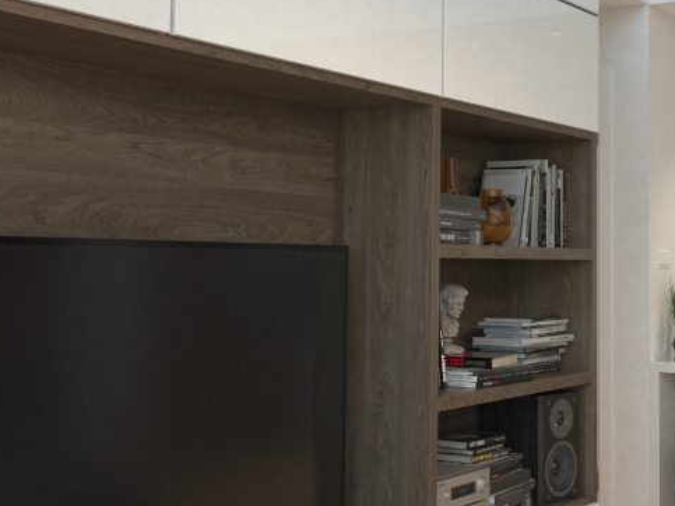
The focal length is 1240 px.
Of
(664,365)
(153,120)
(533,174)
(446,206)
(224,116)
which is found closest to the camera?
(153,120)

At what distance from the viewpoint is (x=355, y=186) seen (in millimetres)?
3317

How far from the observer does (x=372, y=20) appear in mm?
2914

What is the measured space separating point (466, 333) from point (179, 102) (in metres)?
1.45

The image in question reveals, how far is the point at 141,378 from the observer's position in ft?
8.52

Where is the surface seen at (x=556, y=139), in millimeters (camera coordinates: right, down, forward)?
(715, -370, 3986)

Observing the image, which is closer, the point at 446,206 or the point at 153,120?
the point at 153,120

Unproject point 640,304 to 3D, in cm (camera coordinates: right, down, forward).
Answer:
(130, 22, 527)

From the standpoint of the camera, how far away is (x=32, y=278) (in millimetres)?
2366

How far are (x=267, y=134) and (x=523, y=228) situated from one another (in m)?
1.02

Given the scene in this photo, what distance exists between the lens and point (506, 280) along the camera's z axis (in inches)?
164

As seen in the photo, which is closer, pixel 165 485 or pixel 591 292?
pixel 165 485

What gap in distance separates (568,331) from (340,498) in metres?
1.20

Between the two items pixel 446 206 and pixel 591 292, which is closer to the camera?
pixel 446 206

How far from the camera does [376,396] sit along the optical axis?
327cm

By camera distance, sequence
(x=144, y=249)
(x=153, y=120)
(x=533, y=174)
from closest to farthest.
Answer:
(x=144, y=249)
(x=153, y=120)
(x=533, y=174)

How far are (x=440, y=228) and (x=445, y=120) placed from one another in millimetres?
389

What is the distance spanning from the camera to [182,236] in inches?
114

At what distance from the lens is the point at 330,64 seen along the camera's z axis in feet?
9.12

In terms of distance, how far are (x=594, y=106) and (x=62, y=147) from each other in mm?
1971

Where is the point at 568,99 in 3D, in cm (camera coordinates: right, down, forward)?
(72, -48, 379)

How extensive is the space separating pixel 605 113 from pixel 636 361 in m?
1.09

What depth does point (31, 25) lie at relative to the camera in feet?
7.21
